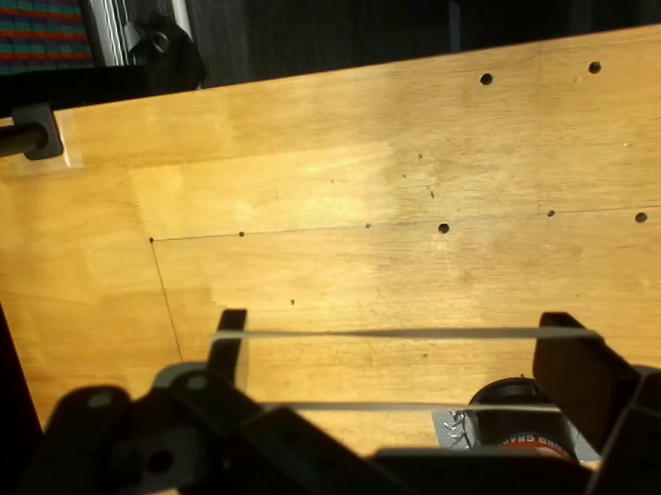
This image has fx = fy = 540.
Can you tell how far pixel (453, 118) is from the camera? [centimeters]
47.3 centimeters

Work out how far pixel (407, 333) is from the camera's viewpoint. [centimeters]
54.6 centimeters

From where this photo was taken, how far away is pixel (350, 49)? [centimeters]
127.0 centimeters

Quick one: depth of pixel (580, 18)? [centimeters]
116.3 centimeters

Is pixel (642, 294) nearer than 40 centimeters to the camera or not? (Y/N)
N

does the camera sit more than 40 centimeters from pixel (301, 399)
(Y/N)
Y

